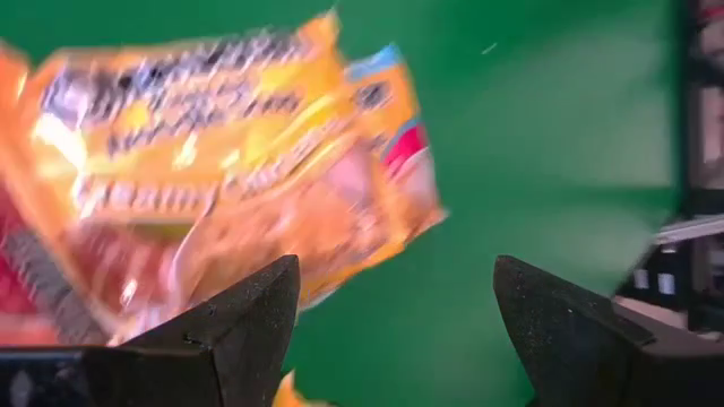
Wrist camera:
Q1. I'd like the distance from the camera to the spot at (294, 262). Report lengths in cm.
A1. 10.2 cm

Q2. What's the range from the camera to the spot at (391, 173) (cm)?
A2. 21.5 cm

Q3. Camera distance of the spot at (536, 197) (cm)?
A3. 36.2 cm

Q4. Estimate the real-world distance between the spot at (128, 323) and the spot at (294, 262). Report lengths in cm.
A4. 10.2 cm

